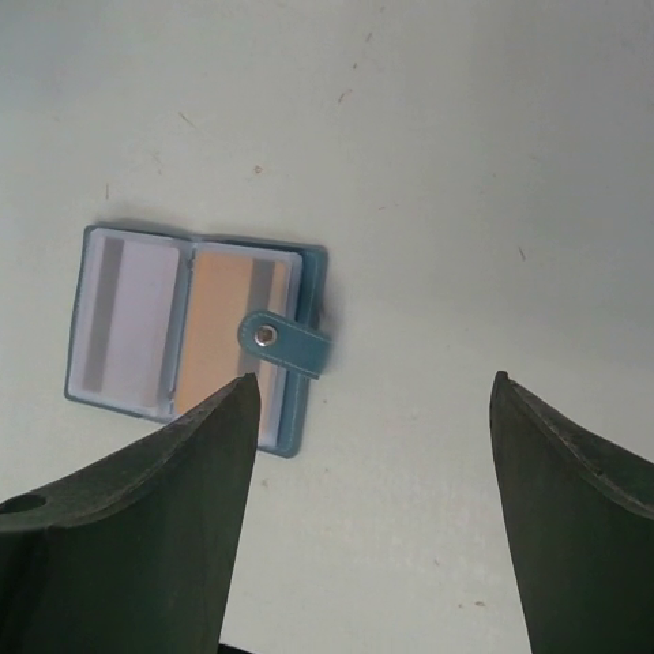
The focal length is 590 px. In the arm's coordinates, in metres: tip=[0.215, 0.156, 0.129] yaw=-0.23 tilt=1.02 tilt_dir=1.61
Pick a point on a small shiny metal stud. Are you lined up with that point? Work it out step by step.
Small shiny metal stud: at (266, 333)
Going straight down, the gripper lands at: (480, 382)
Offset right in the picture: about -0.089 m
Offset up in the picture: about 0.022 m
Picture right, in the arm's axes = (cos(yaw), sin(yaw)) = (cos(-0.23), sin(-0.23)) = (0.974, -0.228)
Picture up, in the arm's axes = (-sin(yaw), cos(yaw)) = (0.228, 0.974)
Move = offset right * picture right + offset up * picture up = -0.089 * (0.974, -0.228) + 0.022 * (0.228, 0.974) = (-0.082, 0.042) m
Target = tip + move = (0.215, 0.156) + (-0.082, 0.042) = (0.133, 0.198) m
Distance to move = sqrt((-0.082)^2 + 0.042^2) = 0.092 m
Lined up (within 0.02 m)? 0.092 >= 0.02, so no
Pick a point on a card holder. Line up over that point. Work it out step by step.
Card holder: at (198, 307)
Going straight down, the gripper lands at: (480, 382)
Offset right in the picture: about -0.144 m
Offset up in the picture: about 0.038 m
Picture right, in the arm's axes = (cos(yaw), sin(yaw)) = (cos(-0.23), sin(-0.23)) = (0.974, -0.228)
Picture up, in the arm's axes = (-sin(yaw), cos(yaw)) = (0.228, 0.974)
Move = offset right * picture right + offset up * picture up = -0.144 * (0.974, -0.228) + 0.038 * (0.228, 0.974) = (-0.132, 0.070) m
Target = tip + move = (0.215, 0.156) + (-0.132, 0.070) = (0.083, 0.226) m
Distance to move = sqrt((-0.132)^2 + 0.070^2) = 0.149 m
Lined up to begin with (within 0.02 m)? 0.149 >= 0.02, so no
